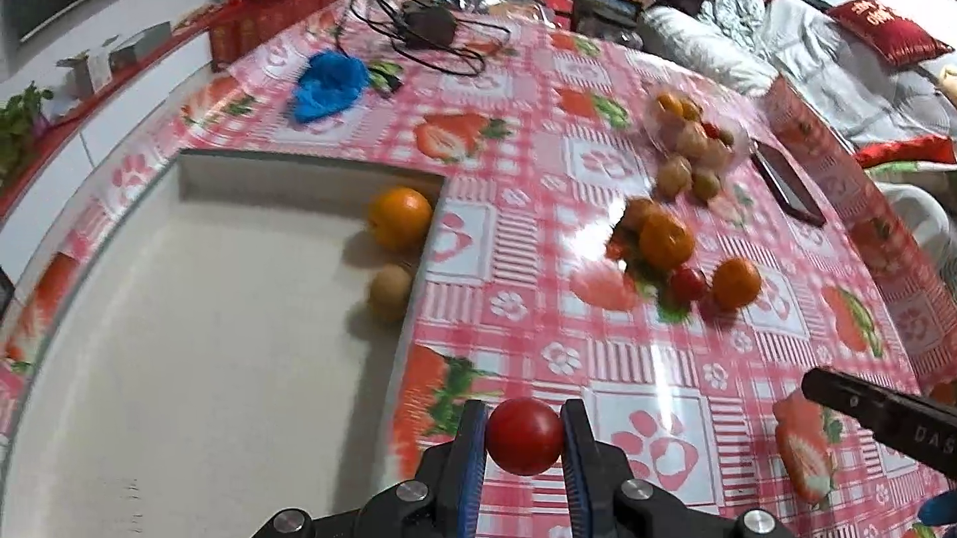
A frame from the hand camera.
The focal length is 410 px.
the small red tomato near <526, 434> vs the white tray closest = the small red tomato
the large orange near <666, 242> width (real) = 0.036 m
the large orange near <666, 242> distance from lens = 0.244 m
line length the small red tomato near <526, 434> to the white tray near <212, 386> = 0.156 m
